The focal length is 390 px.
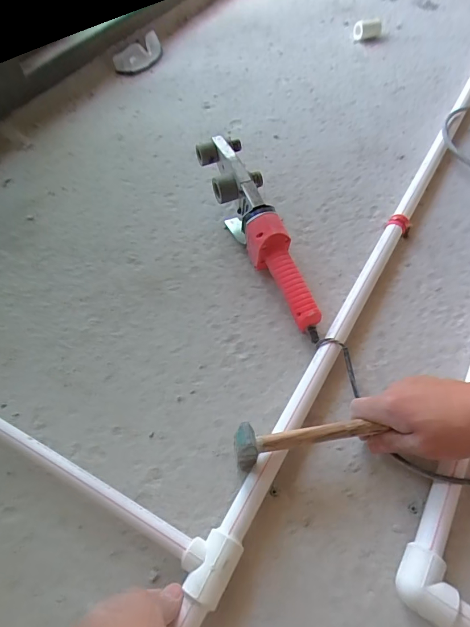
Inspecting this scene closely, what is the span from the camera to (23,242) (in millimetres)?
647

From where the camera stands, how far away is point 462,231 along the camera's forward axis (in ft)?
2.01

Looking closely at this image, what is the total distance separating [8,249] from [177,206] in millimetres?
288

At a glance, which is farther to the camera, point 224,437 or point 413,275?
point 413,275

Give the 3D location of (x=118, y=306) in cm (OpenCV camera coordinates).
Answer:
(-17.0, -1.0, 56.2)

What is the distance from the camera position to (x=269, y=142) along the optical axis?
756mm

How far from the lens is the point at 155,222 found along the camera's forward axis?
0.66 m

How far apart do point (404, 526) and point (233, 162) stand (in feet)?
1.68

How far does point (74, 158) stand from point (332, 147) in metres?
0.50

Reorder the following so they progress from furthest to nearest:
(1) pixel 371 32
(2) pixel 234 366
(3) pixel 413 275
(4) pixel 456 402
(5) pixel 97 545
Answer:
(1) pixel 371 32, (3) pixel 413 275, (2) pixel 234 366, (5) pixel 97 545, (4) pixel 456 402

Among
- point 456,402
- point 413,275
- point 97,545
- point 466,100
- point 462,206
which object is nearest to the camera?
point 456,402

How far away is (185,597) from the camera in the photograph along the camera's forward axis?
349 mm

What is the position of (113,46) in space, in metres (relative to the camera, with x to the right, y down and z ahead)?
(-0.283, -0.623, 0.899)

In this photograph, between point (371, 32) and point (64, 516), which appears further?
point (371, 32)

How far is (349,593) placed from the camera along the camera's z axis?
0.37 m

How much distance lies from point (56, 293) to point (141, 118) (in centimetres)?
46.4

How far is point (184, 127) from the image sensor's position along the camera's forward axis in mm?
803

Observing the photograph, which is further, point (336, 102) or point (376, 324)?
point (336, 102)

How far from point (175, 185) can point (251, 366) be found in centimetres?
38.5

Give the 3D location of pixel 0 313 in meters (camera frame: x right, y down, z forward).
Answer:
(-0.344, 0.000, 0.565)

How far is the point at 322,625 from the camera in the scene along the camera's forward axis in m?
0.36

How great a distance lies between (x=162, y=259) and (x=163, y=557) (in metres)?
0.40

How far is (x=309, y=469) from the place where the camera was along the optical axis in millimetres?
433
